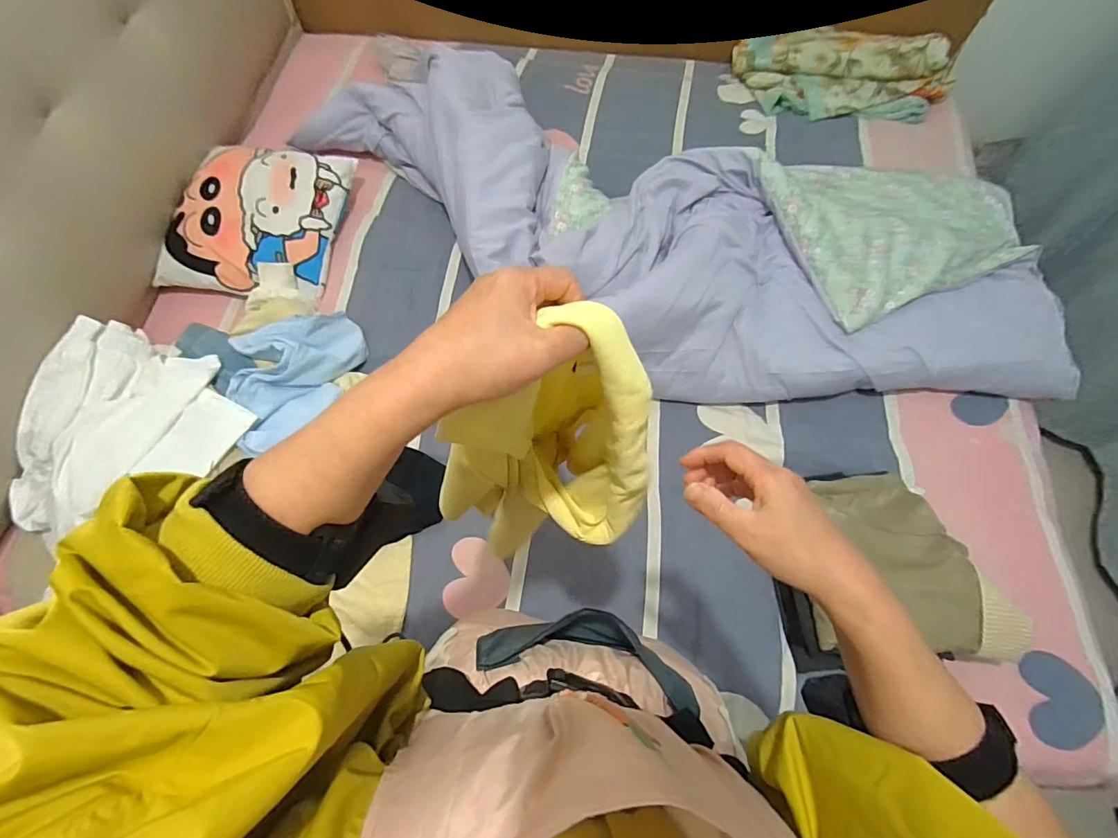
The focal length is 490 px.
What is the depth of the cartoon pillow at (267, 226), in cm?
115.0
